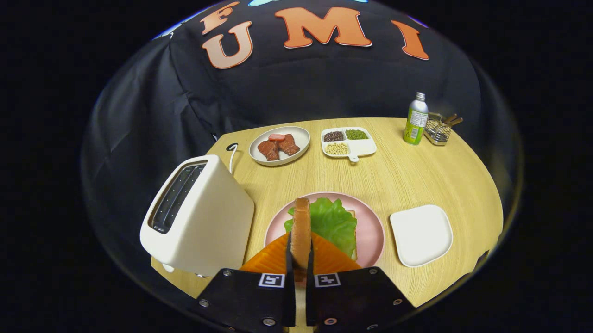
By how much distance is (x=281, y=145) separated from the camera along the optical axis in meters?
0.477

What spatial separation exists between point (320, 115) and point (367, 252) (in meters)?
0.694

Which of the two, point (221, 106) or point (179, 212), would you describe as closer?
point (179, 212)

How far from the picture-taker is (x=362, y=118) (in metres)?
0.603

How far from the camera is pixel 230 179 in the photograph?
239 mm

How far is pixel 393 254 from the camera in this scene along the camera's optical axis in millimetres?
193

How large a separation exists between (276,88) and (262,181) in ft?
1.787

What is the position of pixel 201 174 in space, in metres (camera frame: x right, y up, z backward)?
(-0.150, -0.001, -0.195)

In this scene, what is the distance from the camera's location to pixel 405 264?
0.542 ft

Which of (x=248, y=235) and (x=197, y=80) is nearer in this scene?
(x=248, y=235)

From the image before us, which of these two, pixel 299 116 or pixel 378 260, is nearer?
pixel 378 260

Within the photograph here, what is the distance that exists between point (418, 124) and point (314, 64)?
19.79 inches

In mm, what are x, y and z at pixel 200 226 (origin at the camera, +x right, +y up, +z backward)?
(-128, -78, -153)

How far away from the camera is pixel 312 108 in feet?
2.236

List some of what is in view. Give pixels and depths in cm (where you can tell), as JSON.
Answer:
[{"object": "small wire basket", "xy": [438, 129]}, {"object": "cord", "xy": [232, 161]}, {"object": "white square tray", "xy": [421, 235]}, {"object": "green bottle", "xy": [415, 119], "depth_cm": 33.2}, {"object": "white toaster", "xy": [199, 217], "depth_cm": 15.5}, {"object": "pink plate", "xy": [370, 222], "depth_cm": 24.2}]

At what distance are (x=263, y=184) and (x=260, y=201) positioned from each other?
0.193ft

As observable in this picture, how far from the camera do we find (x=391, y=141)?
0.440 meters

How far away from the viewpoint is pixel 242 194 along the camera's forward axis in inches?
10.79
